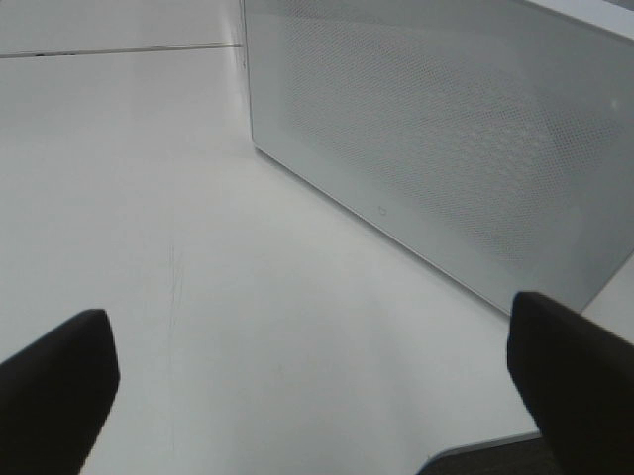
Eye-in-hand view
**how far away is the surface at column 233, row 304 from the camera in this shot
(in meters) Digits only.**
0.407

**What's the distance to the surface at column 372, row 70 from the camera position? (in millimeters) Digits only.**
354

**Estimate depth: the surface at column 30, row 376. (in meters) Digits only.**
0.088

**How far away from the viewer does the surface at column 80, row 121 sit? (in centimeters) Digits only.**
55.8

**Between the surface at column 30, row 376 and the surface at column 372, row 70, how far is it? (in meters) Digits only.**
0.312

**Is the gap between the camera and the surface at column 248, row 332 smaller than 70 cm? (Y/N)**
Y

